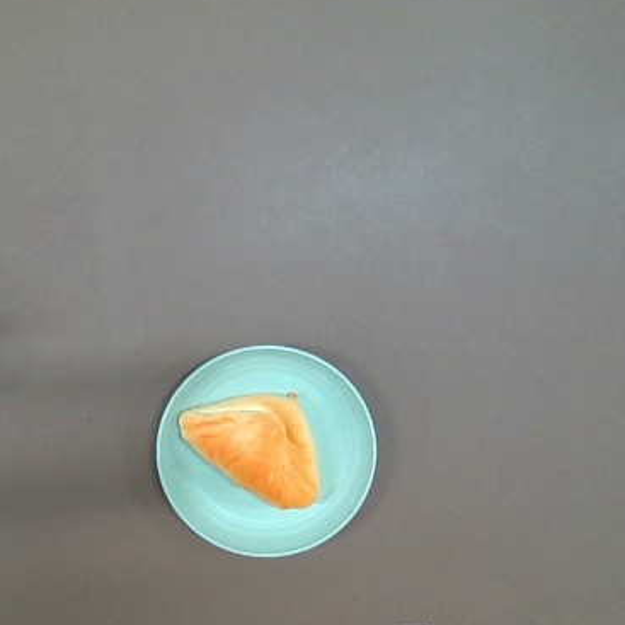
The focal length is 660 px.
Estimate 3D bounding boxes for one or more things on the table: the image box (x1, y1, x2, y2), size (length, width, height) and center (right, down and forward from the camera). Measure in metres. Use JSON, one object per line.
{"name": "light green plate", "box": [157, 346, 376, 557], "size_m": [0.194, 0.194, 0.022], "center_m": [-0.041, 0.128, 0.594]}

